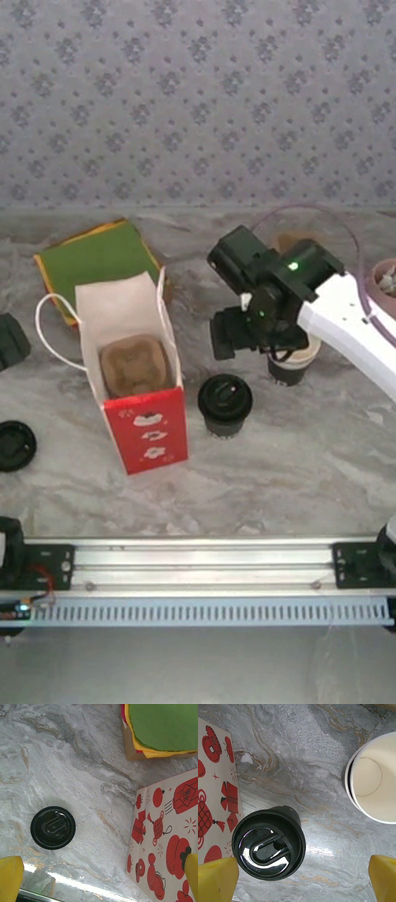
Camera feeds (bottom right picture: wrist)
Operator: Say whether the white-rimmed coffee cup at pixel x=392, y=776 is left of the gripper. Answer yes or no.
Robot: no
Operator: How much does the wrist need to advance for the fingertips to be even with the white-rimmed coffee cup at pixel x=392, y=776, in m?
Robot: approximately 0.150m
